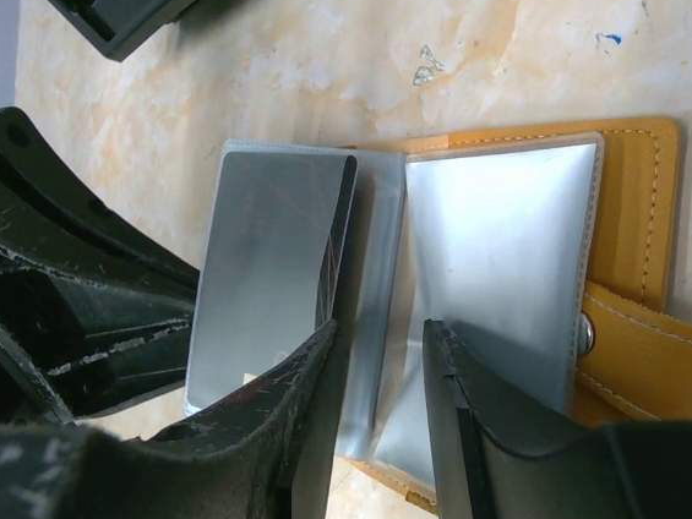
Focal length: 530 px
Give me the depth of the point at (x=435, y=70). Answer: Around 15.7 cm.
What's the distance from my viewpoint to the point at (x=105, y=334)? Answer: Around 19.2 cm.
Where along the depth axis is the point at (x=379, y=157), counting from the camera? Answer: Around 16.5 cm.
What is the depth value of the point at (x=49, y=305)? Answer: Around 18.7 cm.
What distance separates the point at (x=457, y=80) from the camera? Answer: Around 15.1 cm.
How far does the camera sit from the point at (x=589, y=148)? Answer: Around 11.4 cm.
